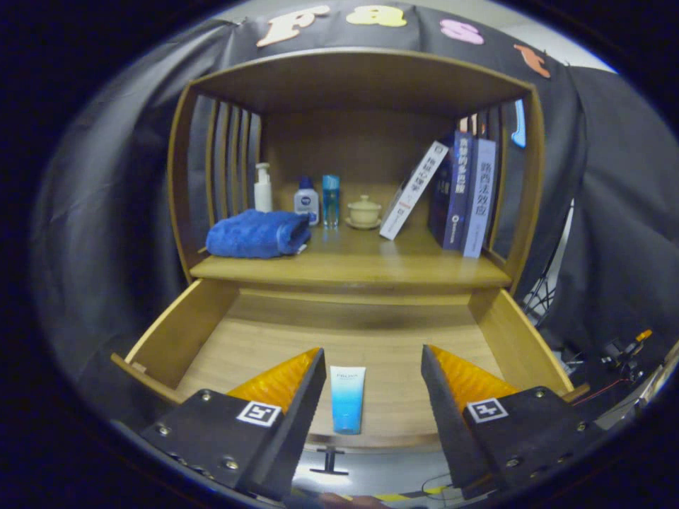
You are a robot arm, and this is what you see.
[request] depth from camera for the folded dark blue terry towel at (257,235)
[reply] Approximately 35.6 cm
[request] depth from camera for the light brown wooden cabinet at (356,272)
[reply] Approximately 33.4 cm
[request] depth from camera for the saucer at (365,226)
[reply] Approximately 52.4 cm
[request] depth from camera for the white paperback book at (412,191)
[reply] Approximately 42.1 cm
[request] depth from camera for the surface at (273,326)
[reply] Approximately 38.2 cm
